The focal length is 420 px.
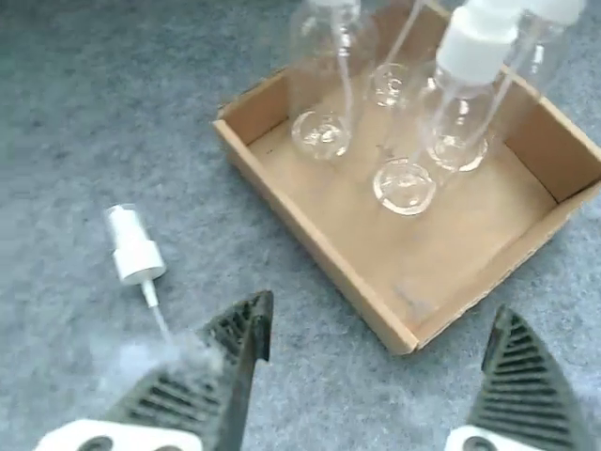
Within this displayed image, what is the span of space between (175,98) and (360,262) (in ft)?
0.517

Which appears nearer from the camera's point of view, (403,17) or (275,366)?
(275,366)

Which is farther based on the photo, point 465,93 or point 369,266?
point 369,266

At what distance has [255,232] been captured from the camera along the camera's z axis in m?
0.246

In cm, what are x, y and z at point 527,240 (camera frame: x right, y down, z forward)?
(11.7, 0.7, 23.1)

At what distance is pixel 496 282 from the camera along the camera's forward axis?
0.198 metres

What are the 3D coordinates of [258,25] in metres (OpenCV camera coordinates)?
(-0.036, -0.139, 0.294)

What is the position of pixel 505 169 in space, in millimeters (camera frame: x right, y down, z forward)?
(121, -35, 264)

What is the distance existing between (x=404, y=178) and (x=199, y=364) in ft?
0.638

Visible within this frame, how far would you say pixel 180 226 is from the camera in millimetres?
245

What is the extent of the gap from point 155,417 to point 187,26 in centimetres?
27.8

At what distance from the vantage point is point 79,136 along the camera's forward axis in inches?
10.24

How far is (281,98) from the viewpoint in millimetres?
248

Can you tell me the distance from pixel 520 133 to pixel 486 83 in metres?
0.118

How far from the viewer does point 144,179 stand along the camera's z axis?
253 millimetres

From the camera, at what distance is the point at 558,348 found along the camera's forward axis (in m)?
0.233

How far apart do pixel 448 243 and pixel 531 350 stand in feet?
0.506

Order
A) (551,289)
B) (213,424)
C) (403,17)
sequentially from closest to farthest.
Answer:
(213,424) < (551,289) < (403,17)

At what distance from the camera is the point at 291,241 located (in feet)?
0.803

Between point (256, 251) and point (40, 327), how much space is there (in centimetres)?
11.9

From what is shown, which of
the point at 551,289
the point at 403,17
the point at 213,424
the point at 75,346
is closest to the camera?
the point at 213,424

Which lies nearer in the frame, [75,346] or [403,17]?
[75,346]

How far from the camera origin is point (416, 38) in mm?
271
